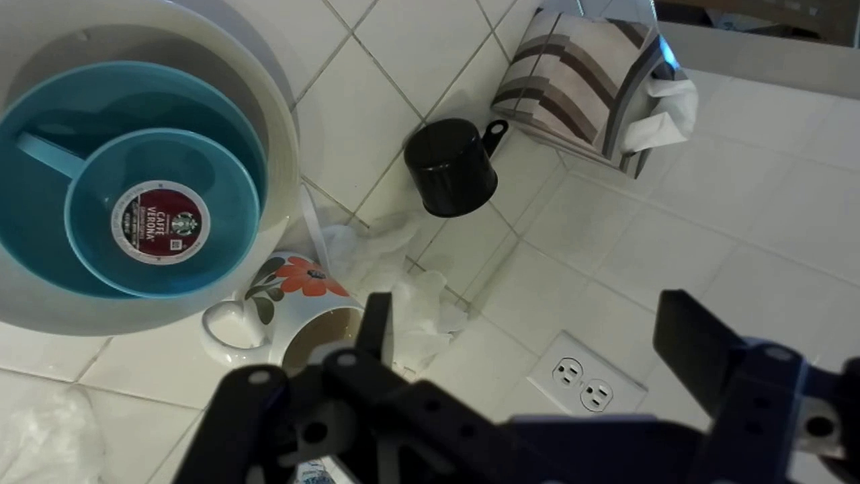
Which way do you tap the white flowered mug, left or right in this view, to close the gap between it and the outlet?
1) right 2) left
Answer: 1)
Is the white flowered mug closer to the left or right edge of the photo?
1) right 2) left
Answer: 2)
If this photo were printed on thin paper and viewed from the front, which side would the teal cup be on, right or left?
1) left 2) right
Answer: 1)
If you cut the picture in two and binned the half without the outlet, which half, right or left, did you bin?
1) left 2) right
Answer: 1)
